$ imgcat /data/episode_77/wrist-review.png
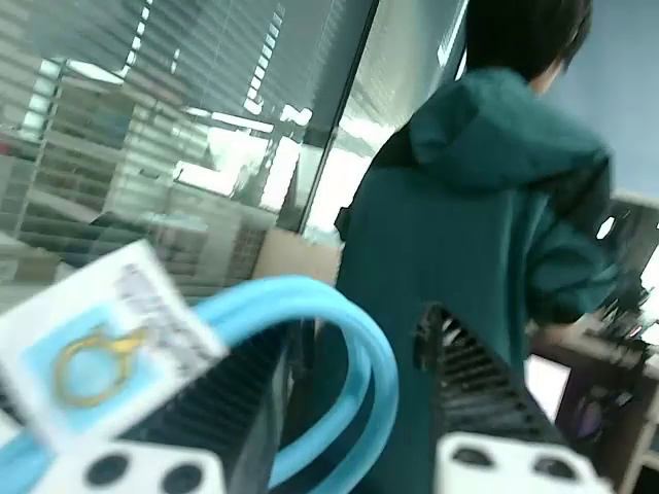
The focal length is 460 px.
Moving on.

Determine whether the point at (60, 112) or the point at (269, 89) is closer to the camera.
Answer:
the point at (60, 112)
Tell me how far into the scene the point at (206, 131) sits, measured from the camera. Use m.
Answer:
approx. 1.018 m
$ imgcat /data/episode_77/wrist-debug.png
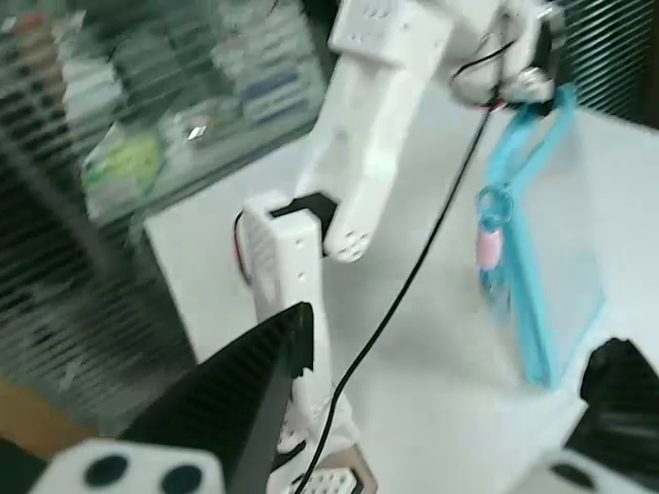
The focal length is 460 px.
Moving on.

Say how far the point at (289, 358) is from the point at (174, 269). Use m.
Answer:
approx. 0.491 m
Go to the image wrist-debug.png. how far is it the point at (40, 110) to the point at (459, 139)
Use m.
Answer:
approx. 0.641 m
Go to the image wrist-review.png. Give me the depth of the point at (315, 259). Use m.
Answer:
approx. 1.395 m
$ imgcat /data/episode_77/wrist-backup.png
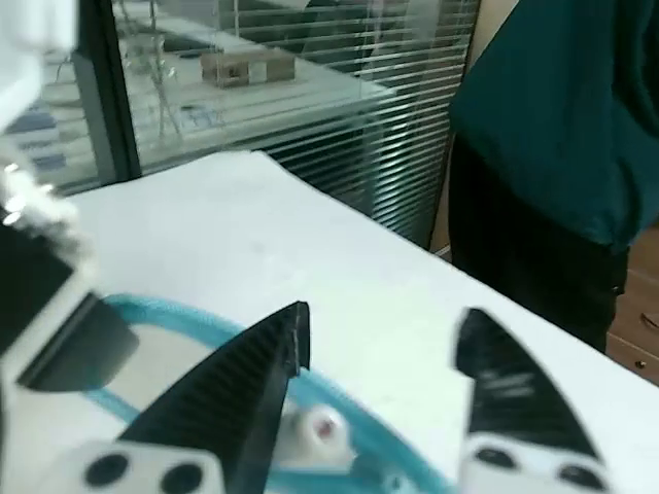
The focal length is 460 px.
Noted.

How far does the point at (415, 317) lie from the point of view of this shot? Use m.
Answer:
approx. 0.440 m
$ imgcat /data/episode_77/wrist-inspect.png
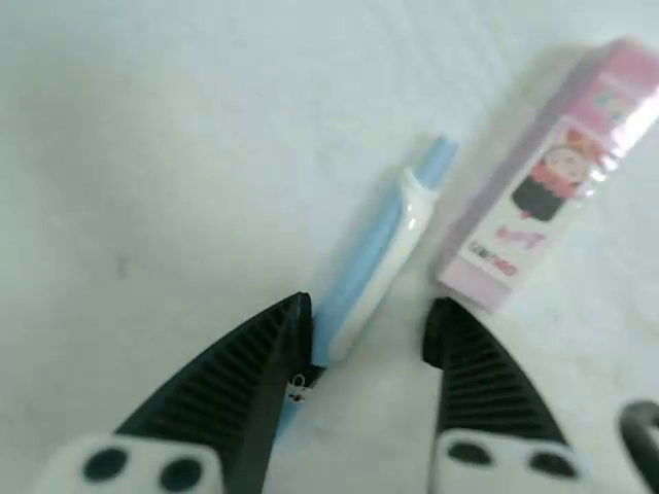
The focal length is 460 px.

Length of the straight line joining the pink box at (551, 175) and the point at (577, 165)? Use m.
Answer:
approx. 0.006 m
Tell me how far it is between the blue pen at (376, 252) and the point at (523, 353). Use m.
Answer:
approx. 0.050 m
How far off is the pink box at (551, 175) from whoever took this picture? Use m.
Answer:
approx. 0.108 m
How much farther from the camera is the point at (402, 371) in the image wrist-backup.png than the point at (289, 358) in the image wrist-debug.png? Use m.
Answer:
0.270 m
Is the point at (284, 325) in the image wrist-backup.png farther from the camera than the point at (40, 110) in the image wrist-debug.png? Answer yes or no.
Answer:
no
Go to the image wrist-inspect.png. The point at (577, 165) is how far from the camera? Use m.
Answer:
approx. 0.106 m
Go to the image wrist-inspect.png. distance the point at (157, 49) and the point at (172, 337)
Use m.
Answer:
approx. 0.080 m
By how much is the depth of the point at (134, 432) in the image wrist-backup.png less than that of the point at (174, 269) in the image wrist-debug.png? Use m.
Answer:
0.490 m
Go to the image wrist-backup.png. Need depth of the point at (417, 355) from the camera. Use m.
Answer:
approx. 0.402 m
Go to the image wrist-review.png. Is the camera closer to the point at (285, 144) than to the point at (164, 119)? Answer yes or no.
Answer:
no
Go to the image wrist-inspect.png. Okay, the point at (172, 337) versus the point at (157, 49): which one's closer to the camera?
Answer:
the point at (157, 49)
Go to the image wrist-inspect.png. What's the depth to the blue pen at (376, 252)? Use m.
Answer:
approx. 0.124 m
